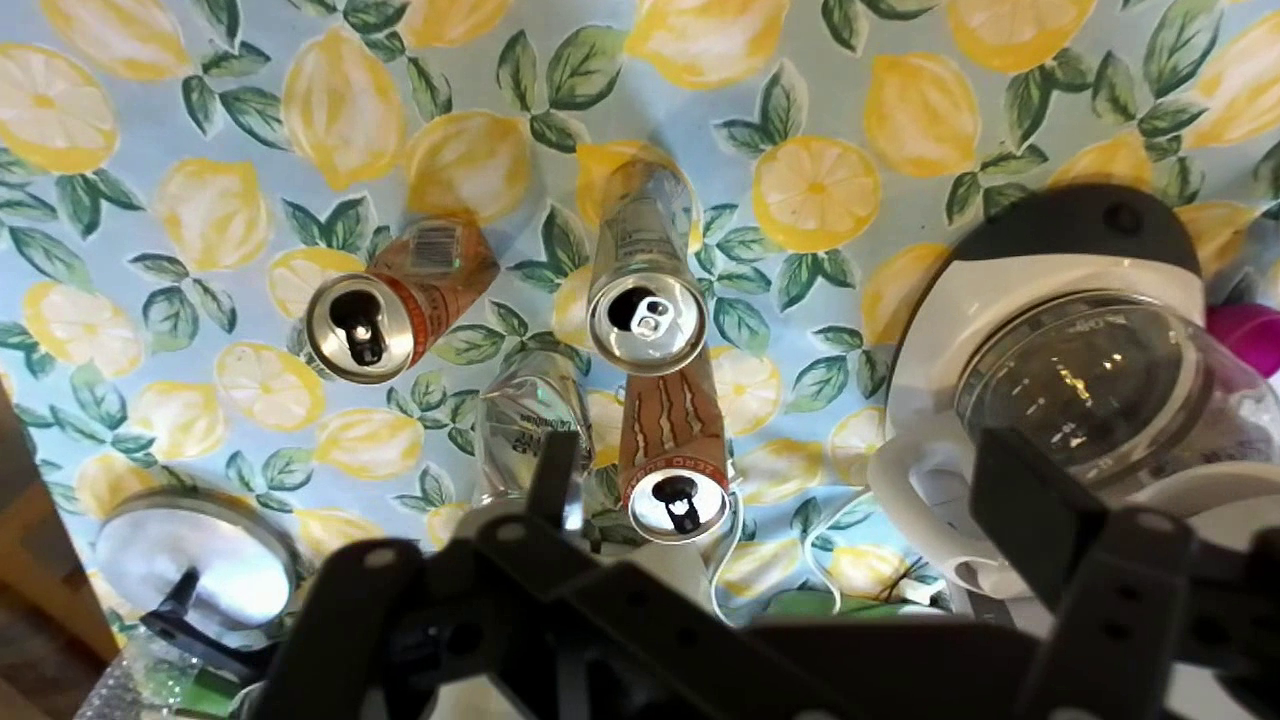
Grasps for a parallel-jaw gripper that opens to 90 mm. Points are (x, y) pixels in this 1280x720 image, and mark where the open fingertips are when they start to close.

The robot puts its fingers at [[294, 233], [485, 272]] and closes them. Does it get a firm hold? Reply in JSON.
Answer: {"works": false, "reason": "slips"}

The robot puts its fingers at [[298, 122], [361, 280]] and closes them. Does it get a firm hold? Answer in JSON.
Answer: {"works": false, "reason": "finger_hits_object"}

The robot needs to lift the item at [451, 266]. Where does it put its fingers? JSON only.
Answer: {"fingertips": [[360, 237], [422, 365]]}

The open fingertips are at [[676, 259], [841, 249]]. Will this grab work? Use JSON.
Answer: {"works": false, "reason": "finger_hits_object"}

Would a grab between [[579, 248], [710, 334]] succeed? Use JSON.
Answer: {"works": true}

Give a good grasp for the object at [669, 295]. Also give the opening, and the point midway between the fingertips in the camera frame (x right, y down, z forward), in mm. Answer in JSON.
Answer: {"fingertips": [[568, 290], [727, 292]], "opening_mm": 76, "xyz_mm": [1, -36, 350]}

